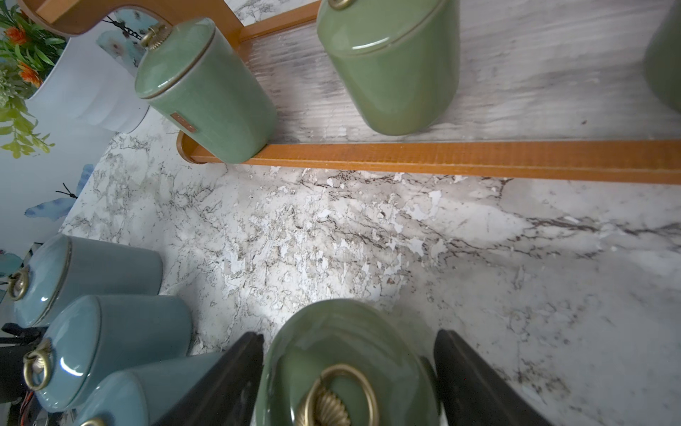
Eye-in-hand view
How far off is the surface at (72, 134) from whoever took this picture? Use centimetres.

About 47.9 centimetres

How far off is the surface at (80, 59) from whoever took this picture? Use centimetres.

About 34.9 centimetres

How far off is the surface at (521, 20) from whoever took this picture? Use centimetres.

About 17.8 centimetres

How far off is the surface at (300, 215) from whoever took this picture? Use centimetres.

About 21.9 centimetres

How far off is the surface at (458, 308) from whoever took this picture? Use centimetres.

About 14.6 centimetres

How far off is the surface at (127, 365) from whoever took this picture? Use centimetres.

About 18.3 centimetres

